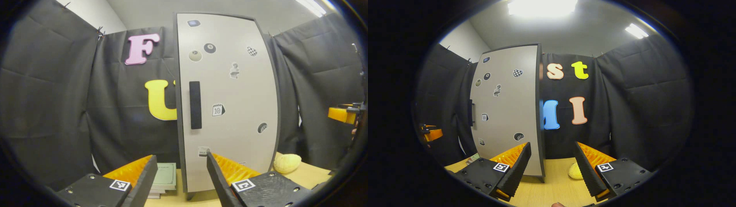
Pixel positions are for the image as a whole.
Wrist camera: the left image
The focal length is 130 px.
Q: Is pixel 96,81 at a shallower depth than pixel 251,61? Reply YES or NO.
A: NO
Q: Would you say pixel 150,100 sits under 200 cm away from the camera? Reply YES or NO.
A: YES
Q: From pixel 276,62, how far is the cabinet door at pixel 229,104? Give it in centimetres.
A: About 105.9 cm apart.
